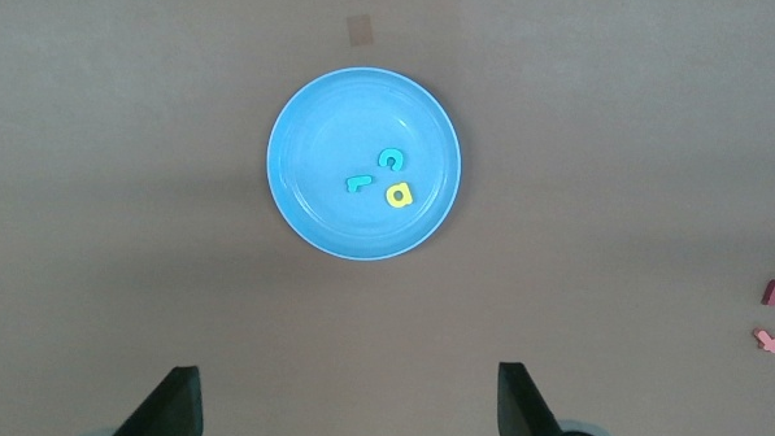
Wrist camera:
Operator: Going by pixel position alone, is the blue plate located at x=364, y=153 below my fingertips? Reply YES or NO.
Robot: NO
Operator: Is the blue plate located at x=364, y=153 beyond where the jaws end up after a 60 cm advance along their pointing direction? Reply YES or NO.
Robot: NO
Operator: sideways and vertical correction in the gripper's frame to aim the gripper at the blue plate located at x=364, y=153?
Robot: left 1.1 cm / up 6.4 cm
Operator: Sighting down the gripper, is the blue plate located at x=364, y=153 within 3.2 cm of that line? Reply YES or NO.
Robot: NO
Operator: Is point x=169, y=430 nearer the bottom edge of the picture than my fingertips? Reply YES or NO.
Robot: YES
